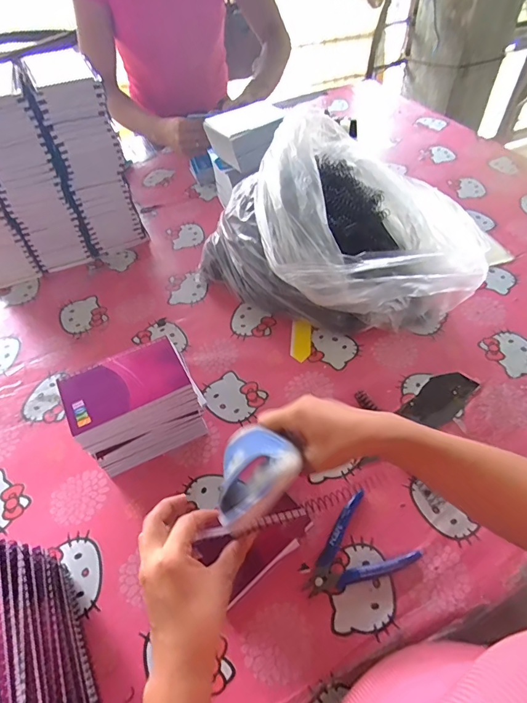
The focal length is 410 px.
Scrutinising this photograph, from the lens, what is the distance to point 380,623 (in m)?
0.394

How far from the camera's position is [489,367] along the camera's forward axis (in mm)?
574

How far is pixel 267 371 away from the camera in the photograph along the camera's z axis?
59.3 cm

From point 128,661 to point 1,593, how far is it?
158 millimetres

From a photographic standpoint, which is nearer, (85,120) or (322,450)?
(322,450)

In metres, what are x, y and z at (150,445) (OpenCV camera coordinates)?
(-0.133, 0.112, 0.479)

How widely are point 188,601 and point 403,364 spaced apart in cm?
42.3

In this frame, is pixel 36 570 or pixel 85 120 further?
pixel 85 120

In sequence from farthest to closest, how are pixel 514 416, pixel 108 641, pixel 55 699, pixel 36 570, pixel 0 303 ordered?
pixel 0 303, pixel 514 416, pixel 108 641, pixel 36 570, pixel 55 699

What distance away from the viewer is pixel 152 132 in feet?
3.156

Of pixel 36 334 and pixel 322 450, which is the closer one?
pixel 322 450

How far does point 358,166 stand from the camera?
0.656m

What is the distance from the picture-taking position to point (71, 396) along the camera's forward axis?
1.441ft

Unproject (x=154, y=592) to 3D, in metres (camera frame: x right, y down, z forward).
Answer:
(-0.083, 0.185, 0.311)

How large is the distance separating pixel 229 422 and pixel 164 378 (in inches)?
5.06

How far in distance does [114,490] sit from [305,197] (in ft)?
1.479

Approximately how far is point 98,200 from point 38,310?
0.219 metres

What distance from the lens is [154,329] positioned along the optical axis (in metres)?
0.656

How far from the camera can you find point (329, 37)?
190.3 centimetres

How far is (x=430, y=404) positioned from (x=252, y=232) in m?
0.349

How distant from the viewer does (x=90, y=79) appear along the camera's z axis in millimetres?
592

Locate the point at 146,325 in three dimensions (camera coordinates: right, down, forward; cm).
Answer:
(-19.2, -4.3, 66.4)

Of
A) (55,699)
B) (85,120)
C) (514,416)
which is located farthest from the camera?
(85,120)
